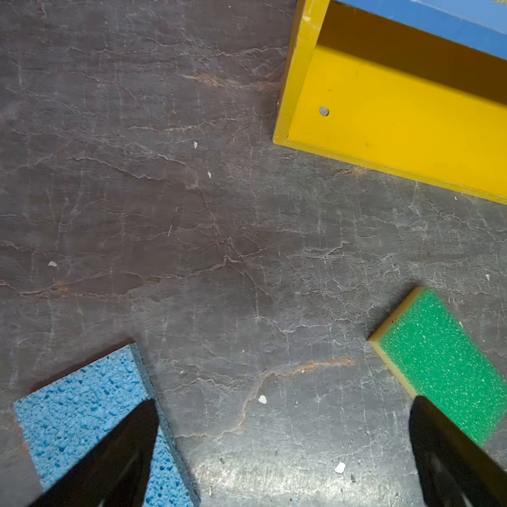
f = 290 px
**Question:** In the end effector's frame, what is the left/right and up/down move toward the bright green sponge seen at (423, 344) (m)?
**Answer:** Shift 0.116 metres to the right and 0.084 metres down.

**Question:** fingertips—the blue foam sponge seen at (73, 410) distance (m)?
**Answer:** 0.177 metres in a straight line.

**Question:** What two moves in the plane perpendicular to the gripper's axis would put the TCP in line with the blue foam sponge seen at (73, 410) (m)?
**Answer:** Aligning the claw with the blue foam sponge seen at (73, 410) in the gripper's own frame takes 0.141 metres to the left and 0.088 metres down.

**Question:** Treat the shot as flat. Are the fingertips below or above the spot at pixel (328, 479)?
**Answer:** The fingertips appear above the spot at pixel (328, 479) in the shot.

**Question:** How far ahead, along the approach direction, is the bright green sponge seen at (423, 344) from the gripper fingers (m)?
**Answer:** 0.117 metres in the pointing direction.

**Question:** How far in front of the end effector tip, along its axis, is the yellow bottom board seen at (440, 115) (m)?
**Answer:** About 0.262 metres along the axis.

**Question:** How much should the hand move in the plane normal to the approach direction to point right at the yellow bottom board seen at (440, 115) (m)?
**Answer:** In the gripper's own frame, pointing the fingers straight at the yellow bottom board seen at (440, 115) calls for a shift of 0.163 metres to the right and 0.072 metres up.

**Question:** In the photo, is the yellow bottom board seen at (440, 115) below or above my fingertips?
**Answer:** In the photo, the yellow bottom board seen at (440, 115) is above the fingertips.

